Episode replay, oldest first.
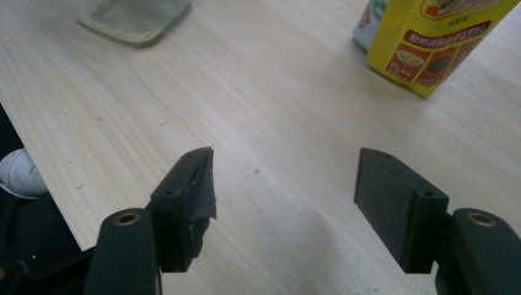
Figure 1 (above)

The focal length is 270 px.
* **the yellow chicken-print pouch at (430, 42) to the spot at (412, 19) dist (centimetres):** 1.7
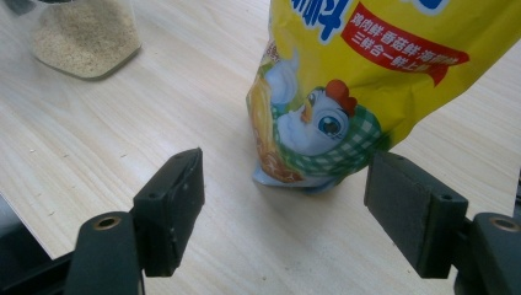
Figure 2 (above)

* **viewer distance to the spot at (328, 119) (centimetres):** 11.3
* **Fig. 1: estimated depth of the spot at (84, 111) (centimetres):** 16.0
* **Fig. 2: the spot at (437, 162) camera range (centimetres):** 21.3
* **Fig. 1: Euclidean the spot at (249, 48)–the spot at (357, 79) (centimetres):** 7.7
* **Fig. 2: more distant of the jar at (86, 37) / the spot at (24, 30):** spot at (24, 30)
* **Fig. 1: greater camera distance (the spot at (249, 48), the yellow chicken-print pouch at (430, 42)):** spot at (249, 48)
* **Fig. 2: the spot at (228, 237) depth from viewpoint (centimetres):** 16.1
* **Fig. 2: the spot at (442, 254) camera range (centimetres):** 7.0
